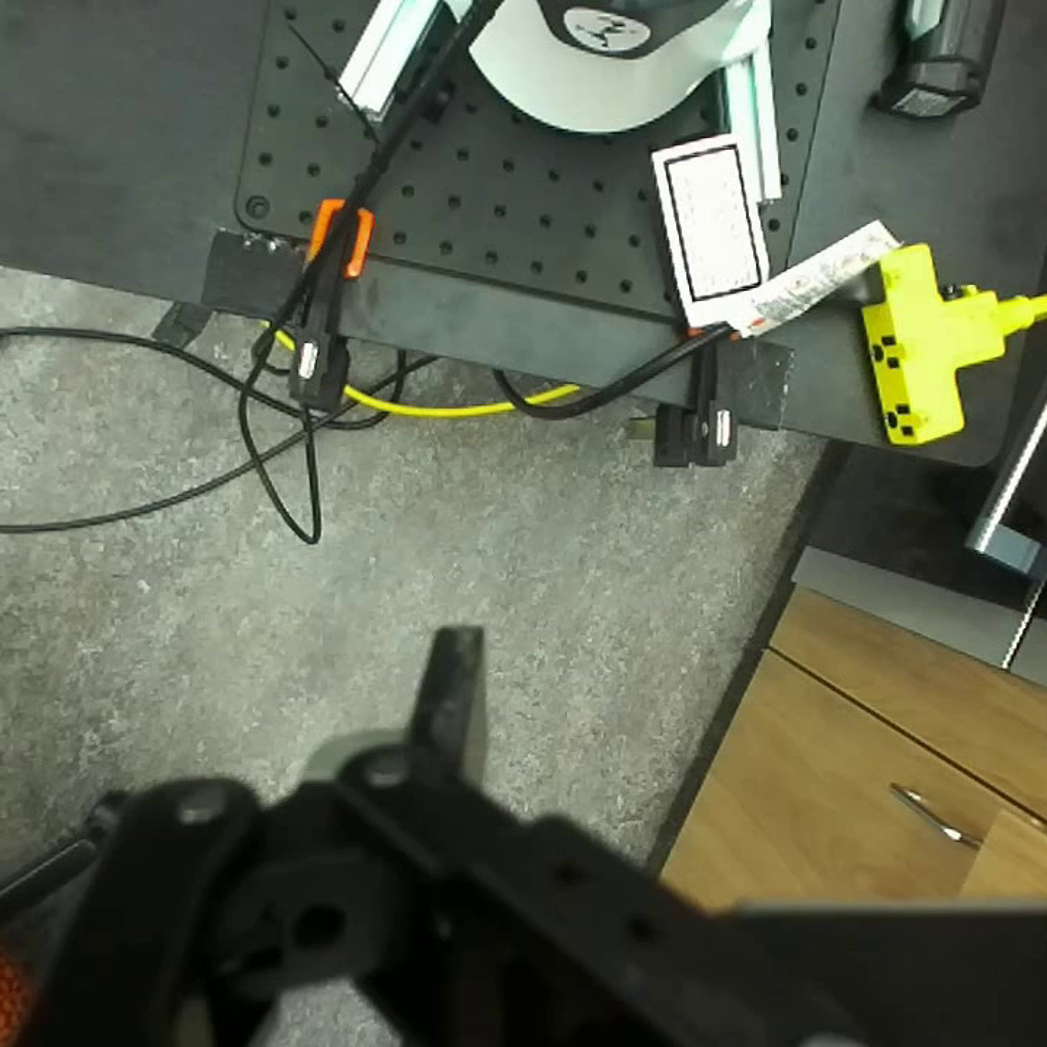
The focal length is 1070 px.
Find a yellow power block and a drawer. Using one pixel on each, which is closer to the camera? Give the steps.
Yellow power block: pixel (934, 332), depth: about 59.7 cm
Drawer: pixel (797, 831), depth: about 103.5 cm
Comparison: 59.7 < 103.5
Closer: yellow power block
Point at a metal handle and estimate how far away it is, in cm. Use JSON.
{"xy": [908, 797], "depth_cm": 86.5}
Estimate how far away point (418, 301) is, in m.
0.60
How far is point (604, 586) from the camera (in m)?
1.40
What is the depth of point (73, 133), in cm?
58.5
